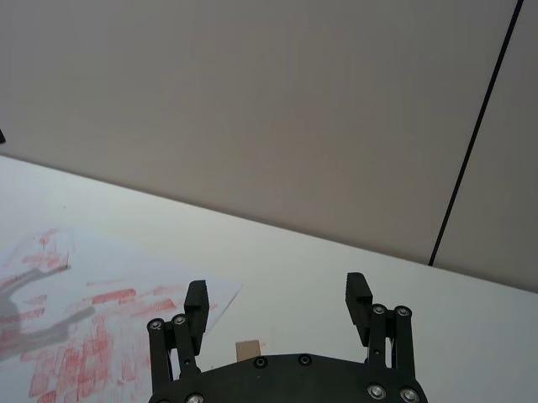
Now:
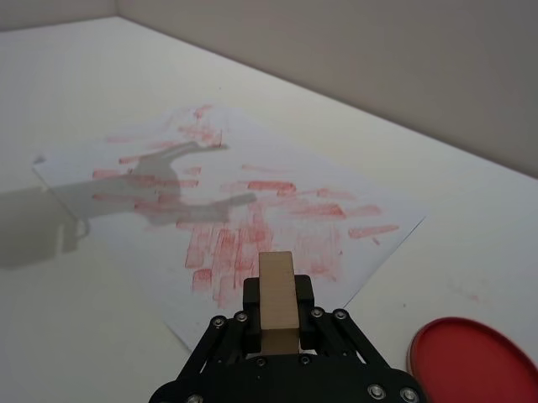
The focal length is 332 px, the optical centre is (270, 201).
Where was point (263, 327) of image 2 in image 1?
out of view
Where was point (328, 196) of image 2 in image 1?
[162, 293]
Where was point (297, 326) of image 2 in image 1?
out of view
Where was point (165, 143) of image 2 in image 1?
[8, 278]
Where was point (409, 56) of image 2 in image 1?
[216, 165]
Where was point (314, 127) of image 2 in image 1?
[154, 230]
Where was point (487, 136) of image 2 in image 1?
[282, 213]
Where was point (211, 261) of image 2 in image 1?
[55, 383]
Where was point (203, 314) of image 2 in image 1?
out of view
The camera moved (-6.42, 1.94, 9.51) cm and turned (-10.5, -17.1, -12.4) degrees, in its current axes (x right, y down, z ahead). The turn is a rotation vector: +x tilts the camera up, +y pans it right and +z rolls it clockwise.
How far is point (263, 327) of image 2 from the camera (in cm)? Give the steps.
Same point in image 1: out of view, so can't triangulate
Depth ≈ 14.1 cm
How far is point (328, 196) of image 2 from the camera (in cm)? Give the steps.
Same point in image 1: (162, 293)
Lens distortion: small
With the camera's turn undone = (162, 293) rotated by (10.5, 17.1, 12.4) degrees = (256, 214)
Shift in x = 256 − 328 = -72 px
Pixels from centre = 256 − 270 = -14 px
Depth = (focal length × move right − pixels from centre × move ahead) / shift = (332 × (-6.42) − (-14) × 9.51) / (-72) = (-2131.44 − (-133.14)) / (-72) = -1998.3 / (-72) = 27.8 cm
